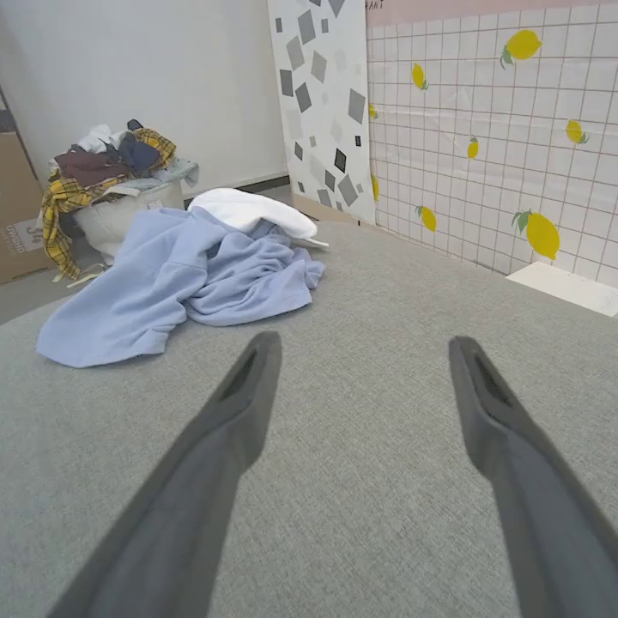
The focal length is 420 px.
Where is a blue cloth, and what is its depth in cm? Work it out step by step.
Location: (202, 271)
Edge pixels: (54, 313), (287, 238)
Span in pixels = sqrt((287 - 54)**2 + (313 - 238)**2) = 245 px
Physical span ~ 22.8 cm
Depth = focal length * physical span / span in pixels = 420 * 22.8 / 245 = 39.1 cm
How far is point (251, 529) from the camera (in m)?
0.215
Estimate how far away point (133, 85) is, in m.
1.598
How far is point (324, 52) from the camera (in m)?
1.245
